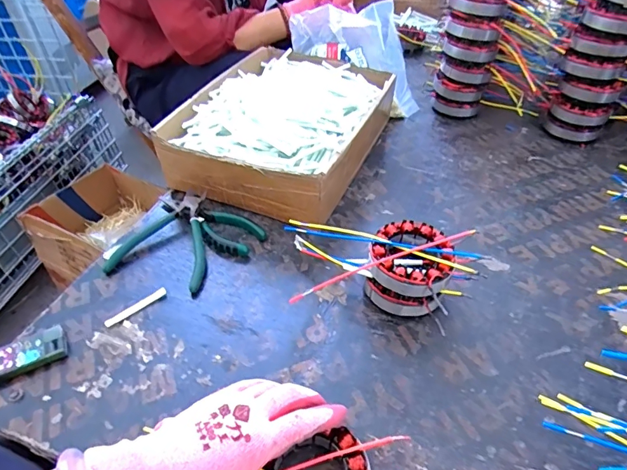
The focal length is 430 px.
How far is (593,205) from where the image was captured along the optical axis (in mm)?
593

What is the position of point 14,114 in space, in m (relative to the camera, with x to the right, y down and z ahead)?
(-0.810, -0.328, 1.173)

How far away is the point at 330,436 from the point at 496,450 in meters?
0.14

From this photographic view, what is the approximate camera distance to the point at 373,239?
445 mm

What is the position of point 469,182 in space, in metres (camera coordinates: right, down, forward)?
(0.226, -0.076, 0.629)

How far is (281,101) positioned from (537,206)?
0.37 metres

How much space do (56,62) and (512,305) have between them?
4.266ft

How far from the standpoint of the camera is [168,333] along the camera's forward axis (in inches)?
17.39

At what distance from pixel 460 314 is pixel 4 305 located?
41.95 inches

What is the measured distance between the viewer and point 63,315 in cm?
45.6

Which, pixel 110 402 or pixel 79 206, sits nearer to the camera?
pixel 110 402

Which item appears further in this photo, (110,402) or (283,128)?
(283,128)

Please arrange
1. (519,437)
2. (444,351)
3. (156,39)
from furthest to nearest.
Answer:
(156,39)
(444,351)
(519,437)

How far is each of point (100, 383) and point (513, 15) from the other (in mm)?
725

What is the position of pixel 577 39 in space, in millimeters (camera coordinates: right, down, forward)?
(390, -288, 637)

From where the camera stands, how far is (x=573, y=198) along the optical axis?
60.4 cm

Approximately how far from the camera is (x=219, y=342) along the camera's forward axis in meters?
0.43

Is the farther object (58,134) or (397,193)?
(58,134)

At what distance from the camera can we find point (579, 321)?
1.486 feet

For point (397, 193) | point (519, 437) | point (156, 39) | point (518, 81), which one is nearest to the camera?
point (519, 437)

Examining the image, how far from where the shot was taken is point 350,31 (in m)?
0.70

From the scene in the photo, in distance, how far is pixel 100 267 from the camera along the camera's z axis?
1.633ft

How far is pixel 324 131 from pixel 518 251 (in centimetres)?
28.7
